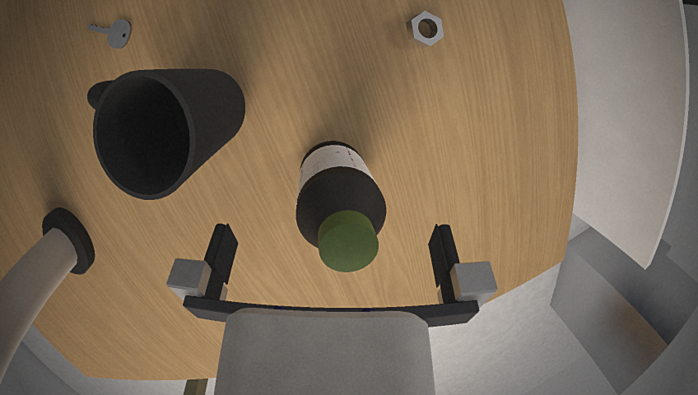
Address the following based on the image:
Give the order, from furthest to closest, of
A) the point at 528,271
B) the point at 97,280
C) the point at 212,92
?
the point at 528,271
the point at 97,280
the point at 212,92

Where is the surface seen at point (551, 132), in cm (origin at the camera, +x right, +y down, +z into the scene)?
(22.6, -7.3, 24.6)

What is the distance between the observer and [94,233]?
22.5 centimetres

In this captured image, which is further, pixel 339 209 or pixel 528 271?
pixel 528 271

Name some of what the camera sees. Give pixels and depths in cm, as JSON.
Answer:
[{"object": "mug", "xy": [159, 127], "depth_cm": 16.6}, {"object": "bottle", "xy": [339, 206], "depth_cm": 14.2}, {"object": "nut", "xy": [432, 25], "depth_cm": 18.5}, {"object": "key", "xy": [115, 33], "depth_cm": 14.8}]

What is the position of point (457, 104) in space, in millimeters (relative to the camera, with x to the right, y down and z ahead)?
(96, -82, 223)

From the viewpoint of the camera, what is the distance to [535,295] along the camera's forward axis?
5.069 feet

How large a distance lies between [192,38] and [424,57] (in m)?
0.191

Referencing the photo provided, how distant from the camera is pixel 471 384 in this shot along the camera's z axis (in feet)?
6.724

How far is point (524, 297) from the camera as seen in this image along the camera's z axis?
1522 millimetres

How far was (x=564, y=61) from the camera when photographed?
0.211 metres

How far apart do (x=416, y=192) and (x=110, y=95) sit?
247mm

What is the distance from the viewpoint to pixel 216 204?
0.766 feet

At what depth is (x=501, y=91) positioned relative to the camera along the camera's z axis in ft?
0.726

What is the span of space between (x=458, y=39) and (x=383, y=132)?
0.352 ft

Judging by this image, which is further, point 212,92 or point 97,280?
point 97,280

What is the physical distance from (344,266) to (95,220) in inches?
11.71

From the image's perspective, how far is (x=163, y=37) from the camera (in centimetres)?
16.4
